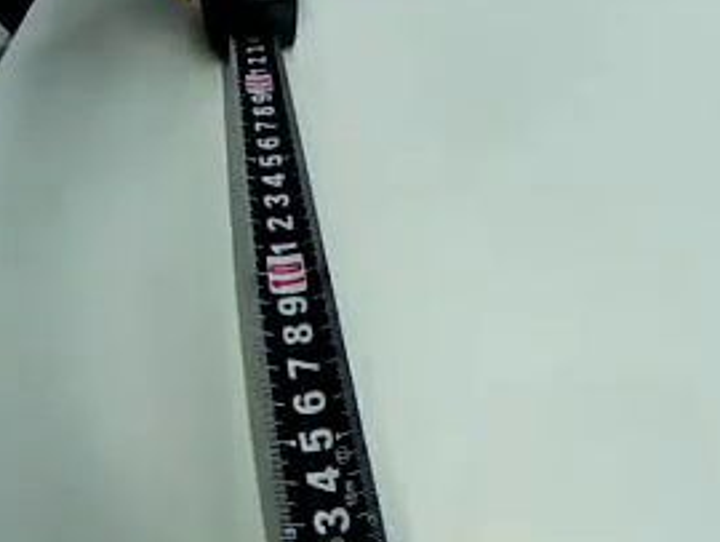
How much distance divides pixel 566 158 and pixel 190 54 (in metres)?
0.184

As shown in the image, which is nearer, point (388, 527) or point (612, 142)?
point (388, 527)

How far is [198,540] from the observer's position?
127 mm

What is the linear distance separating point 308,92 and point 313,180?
2.21 inches

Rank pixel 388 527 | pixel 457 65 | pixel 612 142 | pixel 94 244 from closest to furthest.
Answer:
pixel 388 527
pixel 94 244
pixel 612 142
pixel 457 65

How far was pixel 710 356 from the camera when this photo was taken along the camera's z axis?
6.14 inches

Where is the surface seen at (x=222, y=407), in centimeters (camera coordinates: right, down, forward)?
(-3.8, 3.7, 15.0)

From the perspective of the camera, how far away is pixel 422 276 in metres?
0.175

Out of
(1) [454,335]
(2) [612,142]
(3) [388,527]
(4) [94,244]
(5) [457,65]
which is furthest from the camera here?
(5) [457,65]

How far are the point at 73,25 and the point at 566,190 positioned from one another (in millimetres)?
302

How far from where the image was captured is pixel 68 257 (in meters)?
0.185

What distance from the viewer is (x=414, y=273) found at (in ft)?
0.576

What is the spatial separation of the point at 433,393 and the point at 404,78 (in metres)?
0.147

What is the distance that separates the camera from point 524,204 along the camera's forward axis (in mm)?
193

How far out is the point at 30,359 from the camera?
160mm

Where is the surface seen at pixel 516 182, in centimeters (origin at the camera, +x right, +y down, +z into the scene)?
(5.7, -3.3, 20.0)

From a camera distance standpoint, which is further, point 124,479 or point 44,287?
point 44,287

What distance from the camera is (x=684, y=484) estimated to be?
0.433ft

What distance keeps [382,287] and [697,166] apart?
150 millimetres

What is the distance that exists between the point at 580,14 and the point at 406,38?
0.364 ft

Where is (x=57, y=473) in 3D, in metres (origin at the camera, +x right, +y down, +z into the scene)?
(-0.086, 0.056, 0.137)

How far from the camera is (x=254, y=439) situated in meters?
0.144
